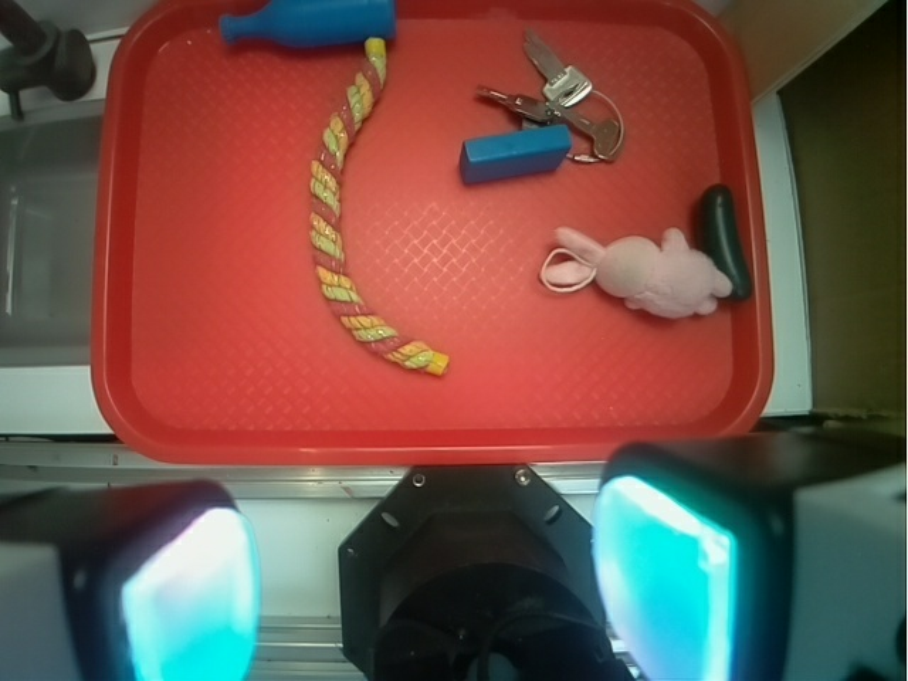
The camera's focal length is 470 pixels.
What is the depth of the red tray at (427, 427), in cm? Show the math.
True span ≈ 40.9 cm
Edge pixels: (98, 232), (762, 232)
Span in the image = 762 − 98 = 664 px
Depth = focal length × true span / span in the image = 470 × 40.9 / 664 = 29.0 cm
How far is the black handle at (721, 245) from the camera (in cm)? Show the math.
True span ≈ 6.8 cm
Edge pixels: (709, 189), (733, 298)
Span in the image = √((733 − 709)² + (298 − 189)²) = 112 px
Depth = focal length × true span / span in the image = 470 × 6.8 / 112 = 28.5 cm
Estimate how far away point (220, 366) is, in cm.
28.2
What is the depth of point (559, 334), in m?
0.286
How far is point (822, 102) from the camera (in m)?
0.273
